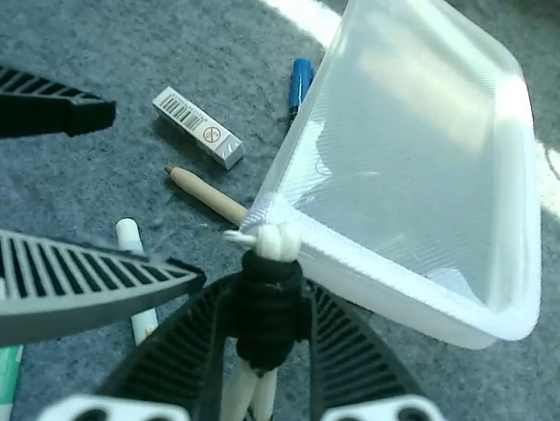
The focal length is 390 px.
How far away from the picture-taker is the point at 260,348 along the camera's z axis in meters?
0.110

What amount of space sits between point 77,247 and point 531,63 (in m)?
0.306

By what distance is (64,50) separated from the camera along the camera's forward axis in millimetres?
265

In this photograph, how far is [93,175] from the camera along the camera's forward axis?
0.235 m

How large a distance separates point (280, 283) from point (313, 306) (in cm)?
1.2

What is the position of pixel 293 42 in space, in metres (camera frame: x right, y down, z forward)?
(0.009, -0.115, 0.273)

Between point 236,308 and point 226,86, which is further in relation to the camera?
point 226,86

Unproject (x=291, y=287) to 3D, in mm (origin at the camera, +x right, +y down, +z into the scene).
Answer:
(3, 21, 107)

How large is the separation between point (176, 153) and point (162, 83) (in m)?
0.052

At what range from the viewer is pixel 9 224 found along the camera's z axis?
0.224m

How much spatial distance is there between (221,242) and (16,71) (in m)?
0.125

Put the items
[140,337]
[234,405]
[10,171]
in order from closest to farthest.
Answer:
[234,405] < [140,337] < [10,171]

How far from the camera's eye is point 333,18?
0.923 ft

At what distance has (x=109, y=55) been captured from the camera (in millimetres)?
264

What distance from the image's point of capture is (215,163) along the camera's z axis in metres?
0.239

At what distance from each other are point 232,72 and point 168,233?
0.377 ft

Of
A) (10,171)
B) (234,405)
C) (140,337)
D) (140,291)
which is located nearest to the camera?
(140,291)

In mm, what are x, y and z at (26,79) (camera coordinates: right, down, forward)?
(-78, -40, 124)

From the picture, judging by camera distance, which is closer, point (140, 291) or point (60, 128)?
point (140, 291)

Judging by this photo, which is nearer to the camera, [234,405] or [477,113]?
[234,405]

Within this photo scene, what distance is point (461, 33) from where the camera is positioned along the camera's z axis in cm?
25.0

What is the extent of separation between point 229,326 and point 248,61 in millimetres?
203

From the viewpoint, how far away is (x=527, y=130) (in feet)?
0.760
